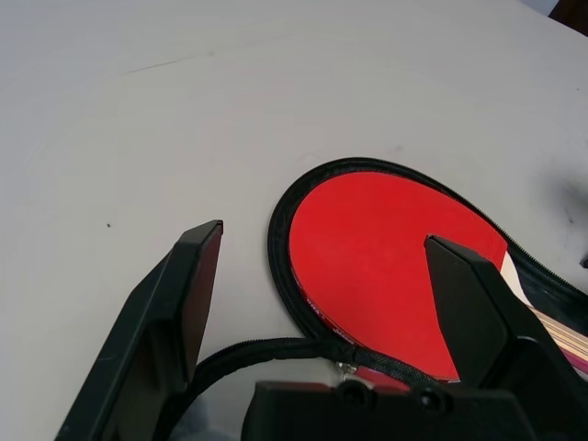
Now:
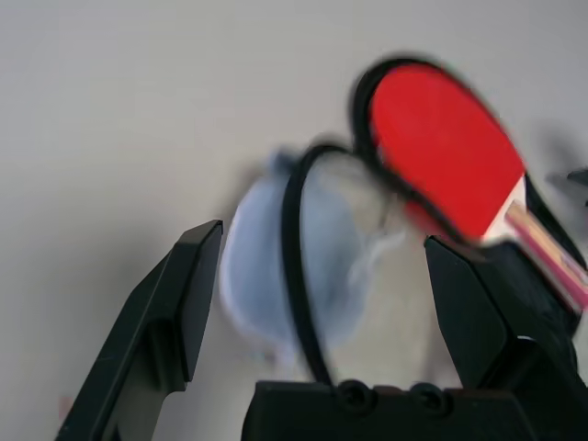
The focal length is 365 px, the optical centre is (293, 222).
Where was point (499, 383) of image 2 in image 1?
on the gripper
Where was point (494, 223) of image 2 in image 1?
hidden
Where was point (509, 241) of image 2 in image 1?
hidden
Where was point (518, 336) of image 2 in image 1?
on the gripper
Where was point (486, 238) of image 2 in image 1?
hidden
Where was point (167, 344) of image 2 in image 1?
on the gripper
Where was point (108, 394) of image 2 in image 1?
on the gripper
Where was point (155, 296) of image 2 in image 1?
on the gripper
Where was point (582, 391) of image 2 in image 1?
on the gripper
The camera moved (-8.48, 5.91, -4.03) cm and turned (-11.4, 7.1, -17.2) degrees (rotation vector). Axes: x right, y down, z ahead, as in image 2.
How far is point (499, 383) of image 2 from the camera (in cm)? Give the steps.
In image 1: it moves with the camera, so can't triangulate
Estimated depth ≈ 8.6 cm
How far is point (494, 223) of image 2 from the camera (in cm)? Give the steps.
In image 1: hidden, so can't triangulate
Estimated depth ≈ 28.3 cm
